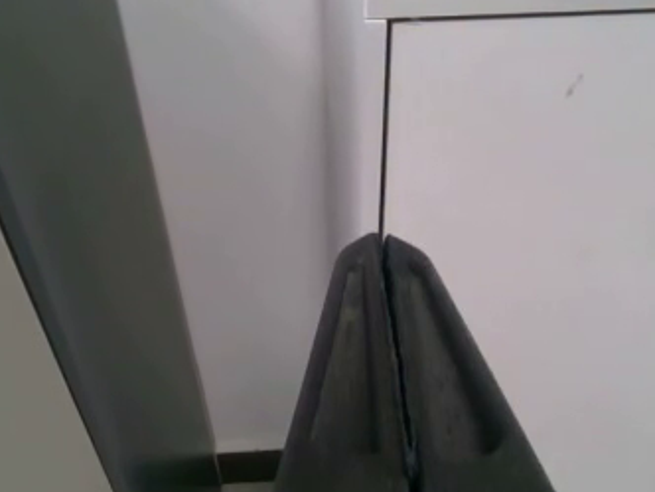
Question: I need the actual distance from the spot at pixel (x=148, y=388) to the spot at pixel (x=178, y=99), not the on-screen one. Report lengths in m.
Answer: 0.204 metres

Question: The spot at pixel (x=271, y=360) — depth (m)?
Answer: 0.610 metres

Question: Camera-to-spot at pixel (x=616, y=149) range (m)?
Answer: 0.256 metres

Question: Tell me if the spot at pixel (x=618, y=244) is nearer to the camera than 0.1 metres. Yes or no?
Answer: No

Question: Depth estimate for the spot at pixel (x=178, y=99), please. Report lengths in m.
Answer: 0.463 metres

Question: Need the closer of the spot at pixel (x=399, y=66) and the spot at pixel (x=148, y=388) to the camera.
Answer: The spot at pixel (x=399, y=66)

